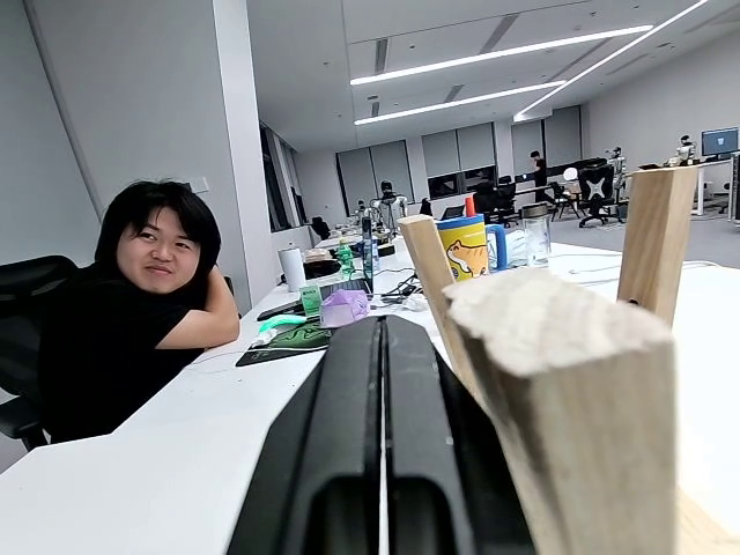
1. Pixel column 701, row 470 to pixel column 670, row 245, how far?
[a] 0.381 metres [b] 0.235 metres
[b] 0.235 metres
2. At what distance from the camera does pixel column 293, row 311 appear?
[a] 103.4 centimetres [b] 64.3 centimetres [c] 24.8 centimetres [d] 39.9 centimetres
[a] 103.4 centimetres
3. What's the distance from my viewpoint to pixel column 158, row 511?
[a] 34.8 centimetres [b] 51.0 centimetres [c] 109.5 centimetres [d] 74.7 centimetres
[a] 34.8 centimetres
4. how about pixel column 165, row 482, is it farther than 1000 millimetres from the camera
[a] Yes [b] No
[b] No
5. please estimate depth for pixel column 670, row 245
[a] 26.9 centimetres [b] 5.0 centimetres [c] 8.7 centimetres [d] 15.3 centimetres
[d] 15.3 centimetres
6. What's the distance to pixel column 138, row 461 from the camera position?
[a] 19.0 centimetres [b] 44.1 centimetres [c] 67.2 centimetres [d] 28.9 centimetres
[b] 44.1 centimetres
